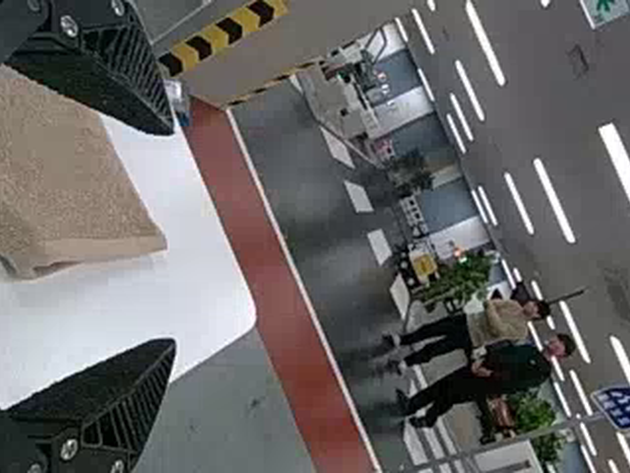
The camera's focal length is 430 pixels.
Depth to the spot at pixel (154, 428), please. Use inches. Approximately 55.7 inches.
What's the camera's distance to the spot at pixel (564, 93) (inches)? It's roughly 160.6 inches from the lens.
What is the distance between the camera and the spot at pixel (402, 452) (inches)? 151.4 inches from the camera.
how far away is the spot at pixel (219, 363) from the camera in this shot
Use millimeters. Estimated at 1874 millimeters.
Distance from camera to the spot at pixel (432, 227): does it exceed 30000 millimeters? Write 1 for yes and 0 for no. 0
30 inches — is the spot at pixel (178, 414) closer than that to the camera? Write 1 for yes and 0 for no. 0
